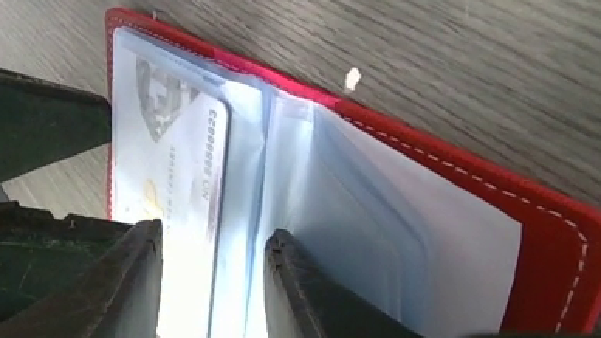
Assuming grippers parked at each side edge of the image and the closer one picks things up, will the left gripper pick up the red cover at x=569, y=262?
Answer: No
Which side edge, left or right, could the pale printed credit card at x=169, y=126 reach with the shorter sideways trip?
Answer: Left
